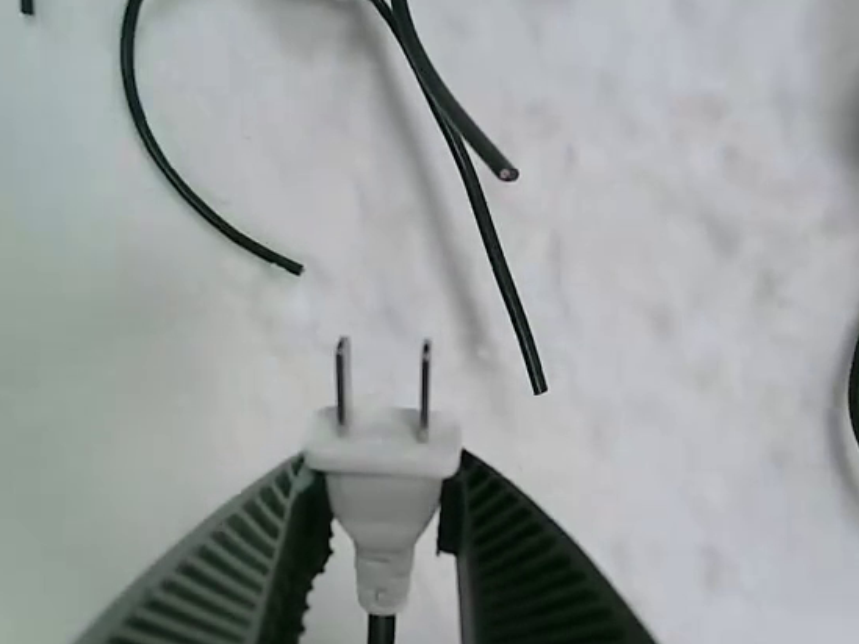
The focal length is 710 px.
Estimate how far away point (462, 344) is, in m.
0.24
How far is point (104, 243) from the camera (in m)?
0.25
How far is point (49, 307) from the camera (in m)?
0.26
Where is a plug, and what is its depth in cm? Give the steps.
Location: (379, 443)
Endpoints: (306, 459), (438, 502)
Apparent size = √((438 − 306)² + (502 − 459)²) = 139 px
True size ≈ 2.4 cm
Depth = focal length × true size / apparent size = 710 × 2.4 / 139 = 12.3 cm
